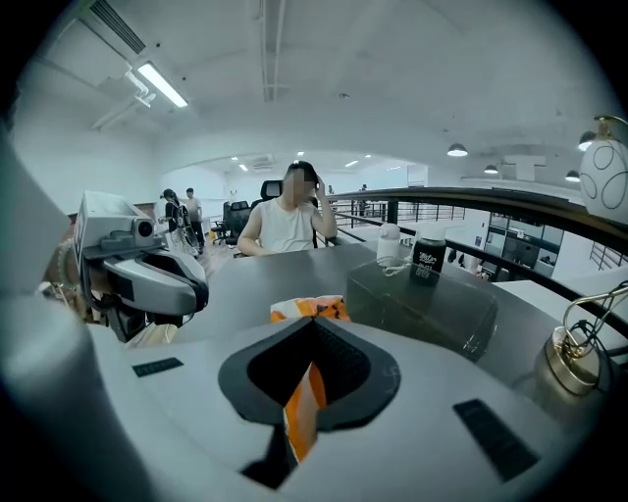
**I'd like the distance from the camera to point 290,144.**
Maybe 281.2 centimeters.

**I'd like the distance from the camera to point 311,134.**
Maybe 275.5 centimeters.

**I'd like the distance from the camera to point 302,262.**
Maybe 52.3 centimeters.

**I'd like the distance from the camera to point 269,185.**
Maybe 104.1 centimeters.

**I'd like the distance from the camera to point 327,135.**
Maybe 280.5 centimeters.

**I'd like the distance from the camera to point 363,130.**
Maybe 281.1 centimeters.

